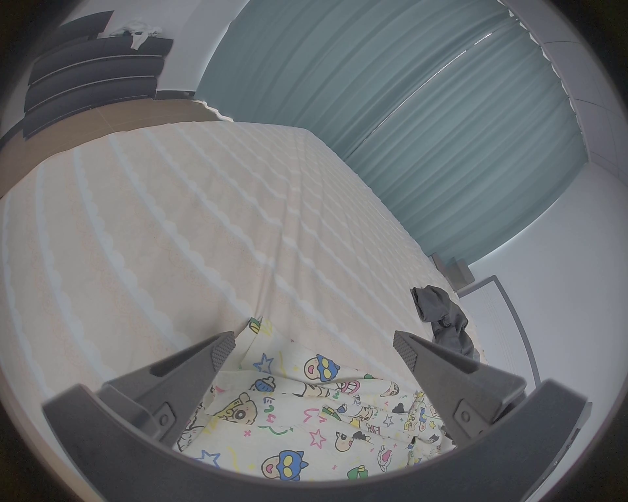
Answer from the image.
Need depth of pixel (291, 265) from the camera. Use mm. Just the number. 280
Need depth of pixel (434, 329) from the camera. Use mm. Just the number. 539
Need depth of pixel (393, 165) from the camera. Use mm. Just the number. 1180
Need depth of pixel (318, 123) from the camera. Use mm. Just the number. 1139
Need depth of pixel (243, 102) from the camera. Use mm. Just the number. 1159
